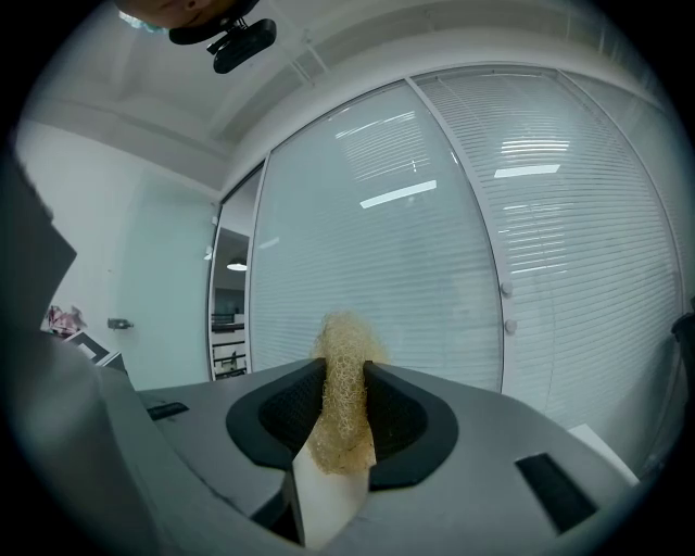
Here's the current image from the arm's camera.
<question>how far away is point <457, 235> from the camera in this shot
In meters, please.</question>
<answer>Roughly 0.394 m</answer>
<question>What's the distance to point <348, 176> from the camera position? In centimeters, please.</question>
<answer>Roughly 61.6 cm</answer>
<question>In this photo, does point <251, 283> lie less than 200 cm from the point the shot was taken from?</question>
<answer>Yes</answer>
